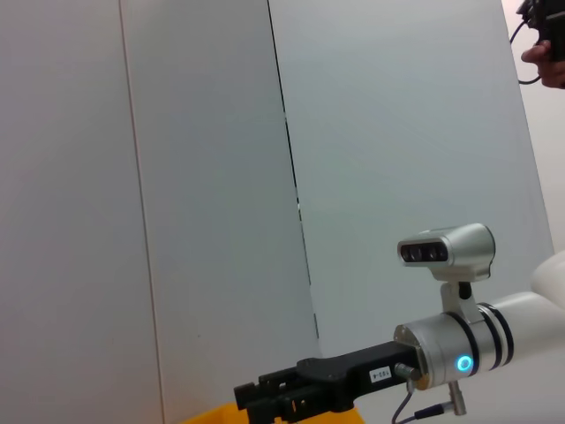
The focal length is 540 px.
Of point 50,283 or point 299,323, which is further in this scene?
point 299,323

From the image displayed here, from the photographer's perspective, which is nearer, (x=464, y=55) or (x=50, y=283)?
(x=50, y=283)

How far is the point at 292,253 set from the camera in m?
0.978

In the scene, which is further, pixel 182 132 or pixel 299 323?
pixel 299 323

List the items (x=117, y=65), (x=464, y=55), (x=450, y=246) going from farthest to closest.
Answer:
(x=464, y=55)
(x=117, y=65)
(x=450, y=246)

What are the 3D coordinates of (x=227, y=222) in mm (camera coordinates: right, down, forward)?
(-74, 12, 813)

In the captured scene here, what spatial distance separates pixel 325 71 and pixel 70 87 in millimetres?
538

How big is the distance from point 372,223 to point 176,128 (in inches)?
15.83

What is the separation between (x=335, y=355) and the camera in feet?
3.218

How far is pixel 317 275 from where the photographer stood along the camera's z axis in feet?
3.300

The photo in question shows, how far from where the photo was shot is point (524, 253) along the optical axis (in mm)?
856

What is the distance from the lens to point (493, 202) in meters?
0.877

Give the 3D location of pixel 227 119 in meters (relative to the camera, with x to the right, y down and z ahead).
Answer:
(-0.079, -0.152, 0.865)

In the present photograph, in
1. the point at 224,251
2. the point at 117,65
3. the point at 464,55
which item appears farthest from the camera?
the point at 464,55

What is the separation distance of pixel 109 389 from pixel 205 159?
356 mm

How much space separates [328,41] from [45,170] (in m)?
0.632

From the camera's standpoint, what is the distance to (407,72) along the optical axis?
37.12 inches

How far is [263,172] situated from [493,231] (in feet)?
1.286

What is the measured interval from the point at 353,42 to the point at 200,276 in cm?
53.2

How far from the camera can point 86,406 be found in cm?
53.6

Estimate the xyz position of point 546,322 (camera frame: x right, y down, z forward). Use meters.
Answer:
(0.244, 0.098, 0.492)

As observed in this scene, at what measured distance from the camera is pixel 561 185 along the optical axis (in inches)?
65.91

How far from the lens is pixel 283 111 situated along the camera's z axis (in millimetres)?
1050
